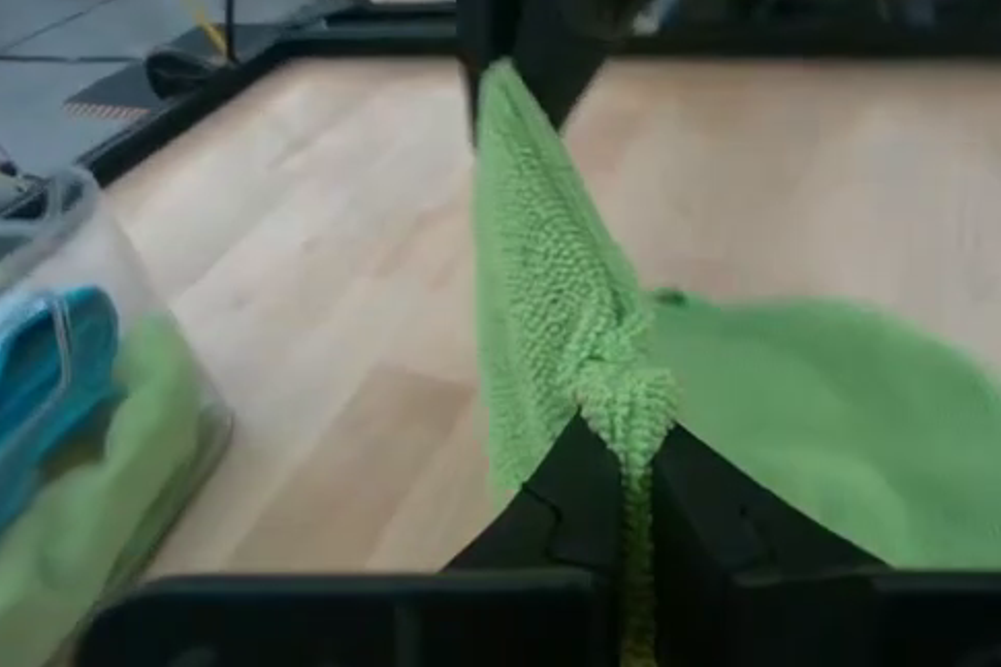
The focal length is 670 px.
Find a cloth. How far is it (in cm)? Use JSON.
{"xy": [11, 608], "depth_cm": 18.2}
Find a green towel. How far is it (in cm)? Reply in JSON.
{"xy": [865, 422], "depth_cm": 20.7}
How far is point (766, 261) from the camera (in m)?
0.283
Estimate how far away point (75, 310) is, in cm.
20.4
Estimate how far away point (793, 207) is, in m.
0.307
